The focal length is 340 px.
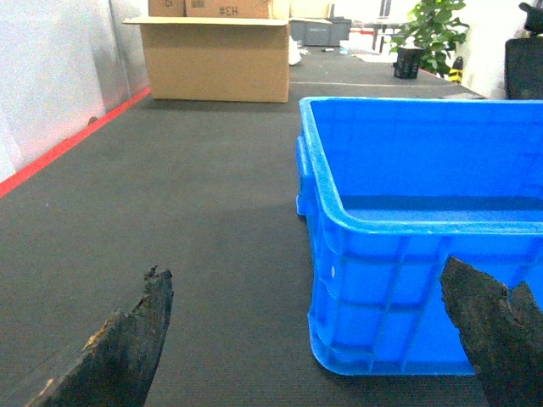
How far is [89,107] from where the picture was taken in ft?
3.069

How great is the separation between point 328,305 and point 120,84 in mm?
1093

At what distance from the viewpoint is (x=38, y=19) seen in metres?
0.753

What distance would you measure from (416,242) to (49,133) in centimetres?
86.1

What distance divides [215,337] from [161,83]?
38.27 inches

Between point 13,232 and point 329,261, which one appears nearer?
point 329,261

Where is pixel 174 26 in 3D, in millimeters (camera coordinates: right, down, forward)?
(-310, -539, 1004)

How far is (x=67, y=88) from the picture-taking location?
2.786ft

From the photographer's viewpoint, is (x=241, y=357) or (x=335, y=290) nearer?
(x=335, y=290)

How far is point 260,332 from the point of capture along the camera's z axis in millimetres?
348

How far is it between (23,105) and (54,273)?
491mm

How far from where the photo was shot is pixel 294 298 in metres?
0.388

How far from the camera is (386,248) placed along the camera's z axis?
0.231 m

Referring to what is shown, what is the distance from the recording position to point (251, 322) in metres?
0.358

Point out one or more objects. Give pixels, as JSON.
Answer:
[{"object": "cardboard carton", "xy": [217, 55]}]

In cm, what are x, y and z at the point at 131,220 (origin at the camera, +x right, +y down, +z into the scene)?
(-22.5, 1.6, 52.2)

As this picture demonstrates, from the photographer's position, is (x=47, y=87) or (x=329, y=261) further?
(x=47, y=87)

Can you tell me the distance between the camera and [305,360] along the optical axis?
1.057ft
